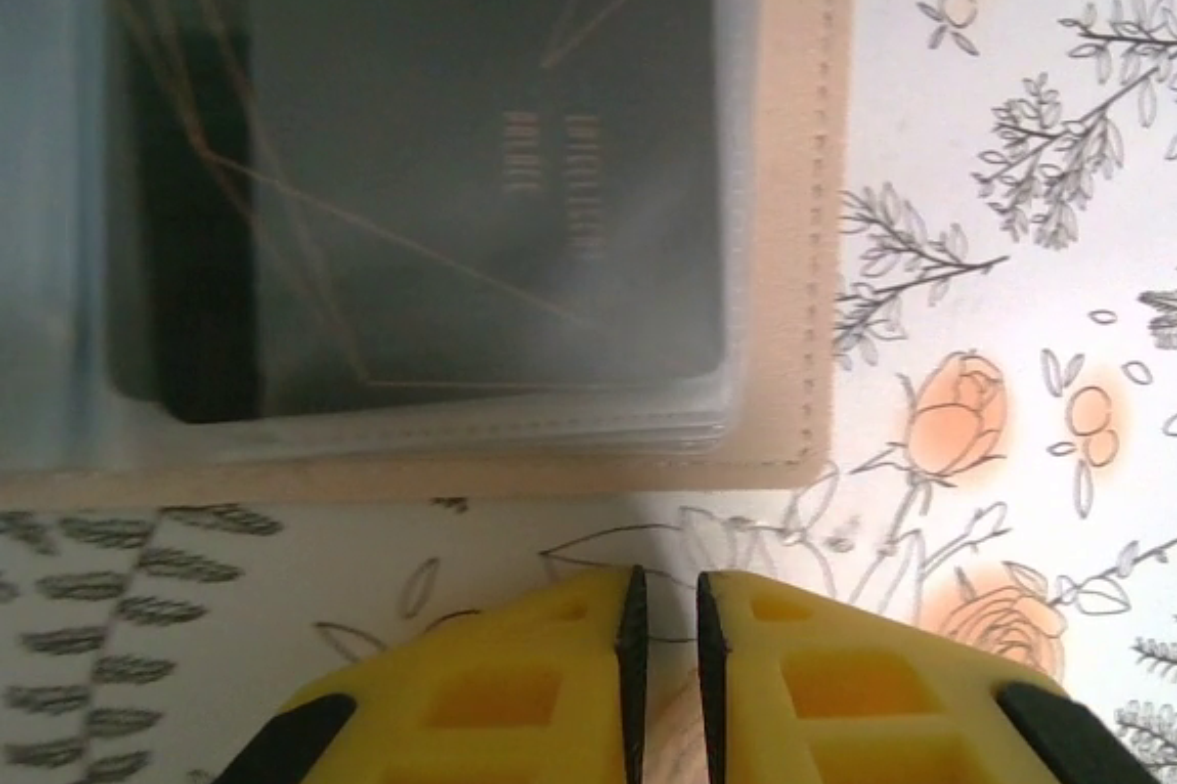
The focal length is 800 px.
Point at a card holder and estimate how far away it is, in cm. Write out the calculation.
Position in the image: (506, 207)
Opposite edges: (103, 161), (838, 161)
Size in pixels = 838 - 103 = 735 px
Physical size ≈ 8.1 cm
Depth = focal length · physical size / size in pixels = 800 · 8.1 / 735 = 8.8 cm
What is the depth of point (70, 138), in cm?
7.3
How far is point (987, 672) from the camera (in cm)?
6.5
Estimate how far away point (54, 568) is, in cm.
7.4
